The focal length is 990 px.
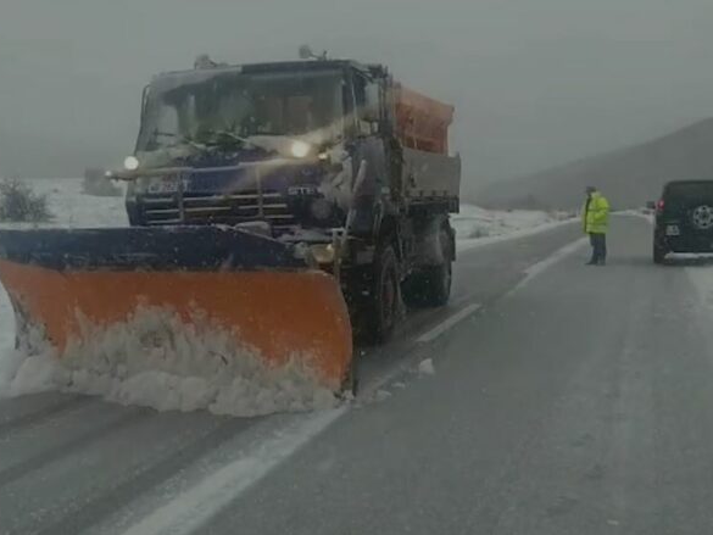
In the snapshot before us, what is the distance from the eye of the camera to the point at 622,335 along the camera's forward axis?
9.76 m

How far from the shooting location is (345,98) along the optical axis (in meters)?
8.59

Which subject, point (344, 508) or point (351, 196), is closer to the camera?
point (344, 508)

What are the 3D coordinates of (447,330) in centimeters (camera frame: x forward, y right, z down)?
(1009, 93, 64)

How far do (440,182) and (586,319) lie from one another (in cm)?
256

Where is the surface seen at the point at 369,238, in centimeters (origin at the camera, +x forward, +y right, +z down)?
(855, 12, -25)

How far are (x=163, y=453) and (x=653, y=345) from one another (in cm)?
535

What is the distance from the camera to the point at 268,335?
665cm

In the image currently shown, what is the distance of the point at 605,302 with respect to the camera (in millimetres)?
12687

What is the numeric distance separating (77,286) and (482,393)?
3004mm

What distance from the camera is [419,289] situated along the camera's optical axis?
1230cm

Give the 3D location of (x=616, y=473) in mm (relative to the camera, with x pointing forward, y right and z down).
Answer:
(5050, 1317, 1045)

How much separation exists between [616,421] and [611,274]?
11.4 metres

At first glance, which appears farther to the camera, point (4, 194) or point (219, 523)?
point (4, 194)

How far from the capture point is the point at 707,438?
5765mm

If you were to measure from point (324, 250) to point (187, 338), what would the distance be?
139cm

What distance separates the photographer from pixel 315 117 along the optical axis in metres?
8.52

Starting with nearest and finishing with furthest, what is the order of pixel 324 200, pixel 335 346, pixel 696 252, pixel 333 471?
pixel 333 471, pixel 335 346, pixel 324 200, pixel 696 252

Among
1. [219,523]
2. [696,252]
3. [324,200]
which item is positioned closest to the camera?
[219,523]

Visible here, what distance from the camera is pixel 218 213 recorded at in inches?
317

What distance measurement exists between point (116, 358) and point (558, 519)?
12.3 ft

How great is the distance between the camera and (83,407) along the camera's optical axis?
21.5 feet
